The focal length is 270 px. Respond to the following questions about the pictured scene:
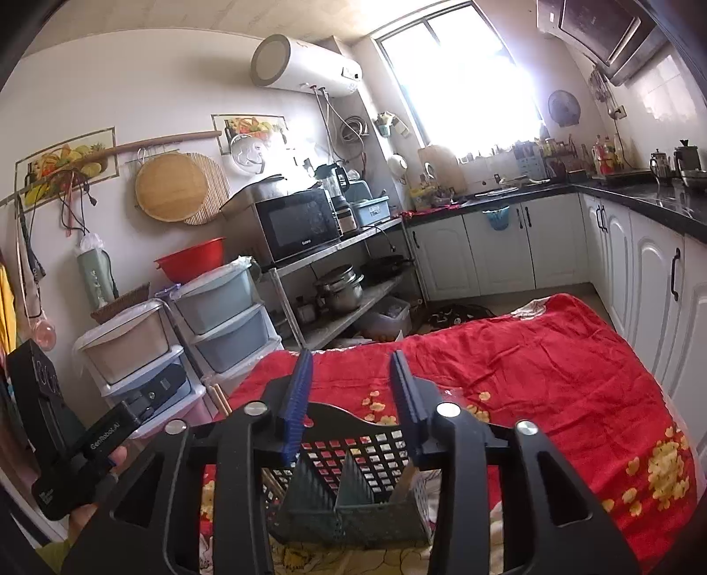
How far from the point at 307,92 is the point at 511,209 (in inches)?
70.10

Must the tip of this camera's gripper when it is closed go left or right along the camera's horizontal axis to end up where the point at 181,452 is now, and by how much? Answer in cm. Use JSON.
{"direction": "left", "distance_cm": 4.4}

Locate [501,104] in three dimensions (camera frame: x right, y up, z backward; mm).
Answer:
(1242, 1541, -1588)

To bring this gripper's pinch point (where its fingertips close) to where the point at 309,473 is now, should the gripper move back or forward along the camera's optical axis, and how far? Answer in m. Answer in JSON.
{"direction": "forward", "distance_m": 0.098}

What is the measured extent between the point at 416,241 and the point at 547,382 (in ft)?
5.53

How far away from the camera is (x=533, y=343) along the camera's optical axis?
0.38 m

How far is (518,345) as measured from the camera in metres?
0.39

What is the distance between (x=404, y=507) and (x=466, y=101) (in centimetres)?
257.8

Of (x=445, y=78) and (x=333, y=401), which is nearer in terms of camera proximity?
(x=333, y=401)

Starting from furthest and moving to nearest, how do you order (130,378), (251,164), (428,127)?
(428,127) > (251,164) > (130,378)

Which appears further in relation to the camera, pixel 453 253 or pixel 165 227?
pixel 453 253

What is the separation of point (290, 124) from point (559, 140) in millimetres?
2043

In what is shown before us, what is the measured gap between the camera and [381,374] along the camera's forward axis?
490 mm

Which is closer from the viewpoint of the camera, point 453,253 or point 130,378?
point 130,378

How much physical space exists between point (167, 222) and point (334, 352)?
97.9 centimetres

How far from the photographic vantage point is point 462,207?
1594 millimetres

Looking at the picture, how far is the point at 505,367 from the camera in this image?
0.36m

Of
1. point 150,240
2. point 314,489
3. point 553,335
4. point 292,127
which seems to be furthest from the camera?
point 292,127

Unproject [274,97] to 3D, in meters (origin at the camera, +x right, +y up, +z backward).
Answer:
(-0.550, 1.392, -1.533)

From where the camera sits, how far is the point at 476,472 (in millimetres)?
49

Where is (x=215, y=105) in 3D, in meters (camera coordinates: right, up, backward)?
(-0.806, 1.105, -1.187)

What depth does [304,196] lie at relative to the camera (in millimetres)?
1159

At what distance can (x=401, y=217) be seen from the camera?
182.0 centimetres

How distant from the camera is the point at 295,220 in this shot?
112.1 centimetres

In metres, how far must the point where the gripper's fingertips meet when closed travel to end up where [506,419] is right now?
0.27

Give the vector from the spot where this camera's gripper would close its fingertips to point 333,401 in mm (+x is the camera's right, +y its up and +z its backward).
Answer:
(-32, -160, -326)

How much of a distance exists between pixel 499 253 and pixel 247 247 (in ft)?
4.90
